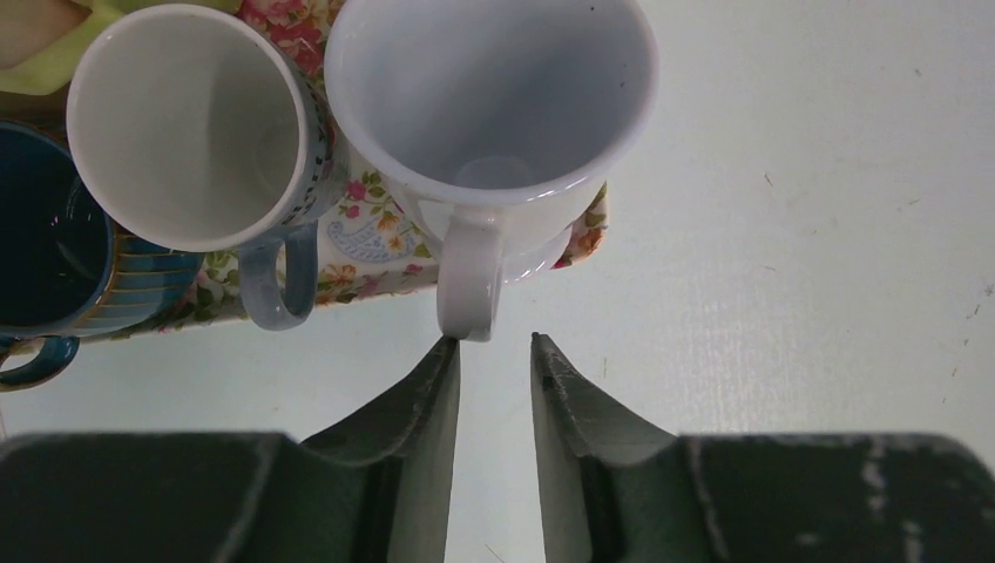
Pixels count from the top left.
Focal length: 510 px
how far sideways is the tray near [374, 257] from the tool tip
[1] left by 5.7 centimeters
[2] right by 5.7 centimeters
[1]
how far sideways is the blue cup from the tool tip
[1] left by 19.1 centimeters
[2] right by 19.1 centimeters
[1]
how far sideways is the mug near [202, 137] from the tool tip
[1] right by 11.2 centimeters
[2] left by 11.2 centimeters
[2]
